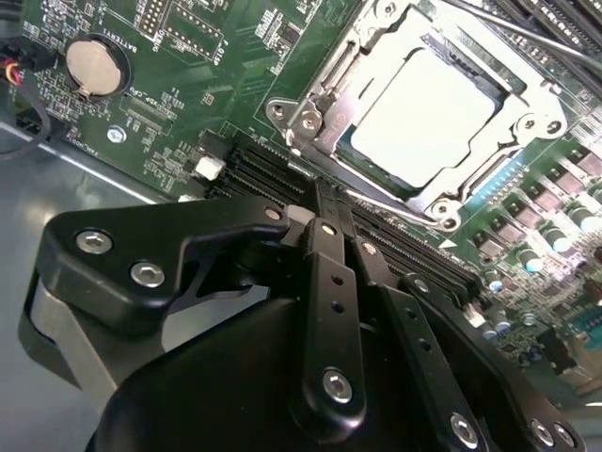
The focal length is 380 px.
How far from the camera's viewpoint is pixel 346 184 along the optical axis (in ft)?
0.541

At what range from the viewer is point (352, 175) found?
16.1 centimetres

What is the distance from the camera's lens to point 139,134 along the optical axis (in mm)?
157

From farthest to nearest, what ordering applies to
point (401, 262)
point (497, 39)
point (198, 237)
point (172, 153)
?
point (401, 262) → point (172, 153) → point (497, 39) → point (198, 237)

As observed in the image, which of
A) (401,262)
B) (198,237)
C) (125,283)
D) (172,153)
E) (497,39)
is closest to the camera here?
(125,283)

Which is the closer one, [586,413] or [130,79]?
[130,79]

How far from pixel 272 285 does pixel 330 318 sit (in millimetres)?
38

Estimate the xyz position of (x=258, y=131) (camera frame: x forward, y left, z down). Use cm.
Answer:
(15.4, 1.7, -3.8)

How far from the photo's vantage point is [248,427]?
57mm

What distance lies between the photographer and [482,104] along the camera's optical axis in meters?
0.135

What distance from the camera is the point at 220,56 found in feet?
0.454

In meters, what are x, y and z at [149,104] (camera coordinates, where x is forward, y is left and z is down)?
(0.150, 0.060, -0.048)

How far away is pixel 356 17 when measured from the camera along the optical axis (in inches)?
4.91

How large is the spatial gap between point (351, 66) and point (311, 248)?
0.070m

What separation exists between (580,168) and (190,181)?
15.5 cm

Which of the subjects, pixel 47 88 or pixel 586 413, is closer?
pixel 47 88

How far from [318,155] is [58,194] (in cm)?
10.4

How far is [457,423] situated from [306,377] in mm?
29

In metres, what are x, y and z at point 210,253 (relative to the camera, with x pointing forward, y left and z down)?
(0.092, 0.022, 0.007)

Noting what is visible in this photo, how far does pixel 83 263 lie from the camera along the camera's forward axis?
0.215 feet

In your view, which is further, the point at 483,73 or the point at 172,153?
the point at 172,153

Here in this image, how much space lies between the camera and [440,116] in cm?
13.8

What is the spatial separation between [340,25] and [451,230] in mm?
102
